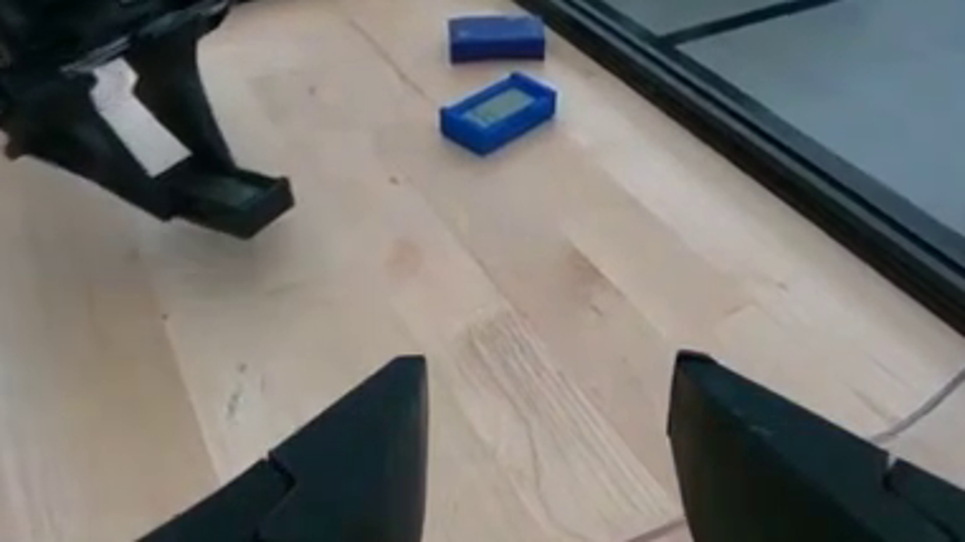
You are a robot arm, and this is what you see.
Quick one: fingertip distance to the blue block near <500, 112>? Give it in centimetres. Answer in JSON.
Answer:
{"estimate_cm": 35.9}
